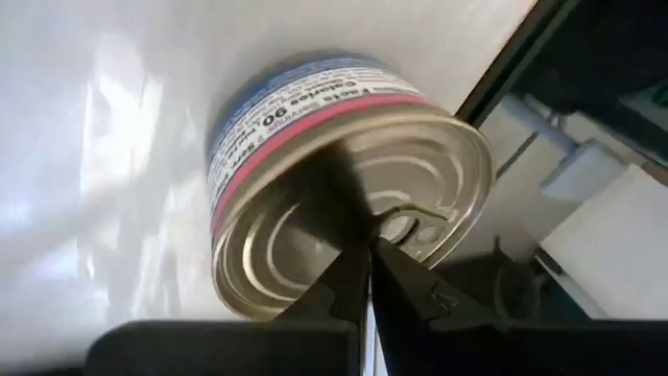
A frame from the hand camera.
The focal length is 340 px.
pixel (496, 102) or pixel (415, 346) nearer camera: pixel (415, 346)
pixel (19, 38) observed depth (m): 0.07
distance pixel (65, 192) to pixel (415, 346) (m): 0.10
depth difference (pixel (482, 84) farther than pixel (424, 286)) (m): 0.06
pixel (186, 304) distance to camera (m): 0.16
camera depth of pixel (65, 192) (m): 0.10
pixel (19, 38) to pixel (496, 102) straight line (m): 0.15
